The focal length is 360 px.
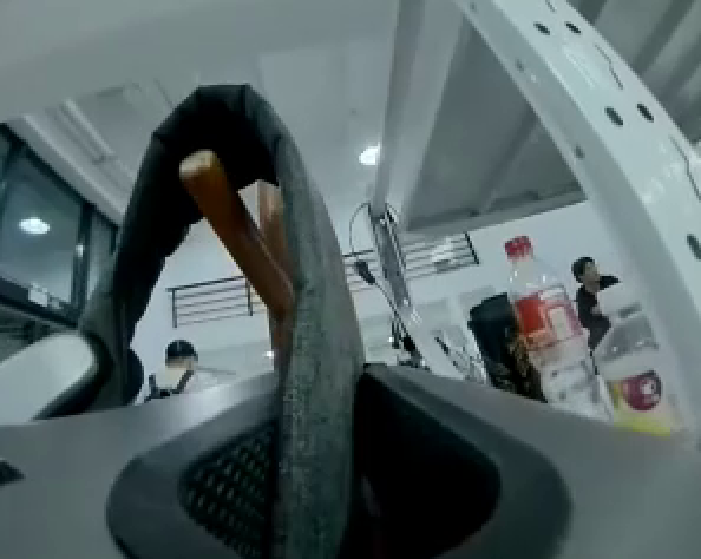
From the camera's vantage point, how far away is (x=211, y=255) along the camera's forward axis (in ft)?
19.354

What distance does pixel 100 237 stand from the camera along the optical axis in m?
4.591

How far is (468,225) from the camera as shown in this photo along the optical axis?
73.5cm

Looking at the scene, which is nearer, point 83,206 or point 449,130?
point 449,130

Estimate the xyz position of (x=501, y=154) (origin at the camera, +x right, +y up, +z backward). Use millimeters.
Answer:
(247, 193, -524)

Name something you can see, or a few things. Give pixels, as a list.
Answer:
- brown peg (230, 218)
- strap (298, 352)

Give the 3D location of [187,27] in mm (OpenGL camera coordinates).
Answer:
(-517, 748, -854)

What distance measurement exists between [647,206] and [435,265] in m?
4.931

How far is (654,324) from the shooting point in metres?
0.109

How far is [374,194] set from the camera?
645 millimetres

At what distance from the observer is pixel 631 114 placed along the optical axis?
0.110 meters

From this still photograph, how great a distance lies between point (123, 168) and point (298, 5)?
434.8 centimetres

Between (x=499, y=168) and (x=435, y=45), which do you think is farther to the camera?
(x=499, y=168)

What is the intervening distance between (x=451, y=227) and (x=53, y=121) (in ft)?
14.875

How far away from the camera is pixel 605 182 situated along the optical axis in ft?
0.371

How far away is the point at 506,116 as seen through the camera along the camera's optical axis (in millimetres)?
417

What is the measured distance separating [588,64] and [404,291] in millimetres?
555

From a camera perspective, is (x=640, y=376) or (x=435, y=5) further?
(x=435, y=5)
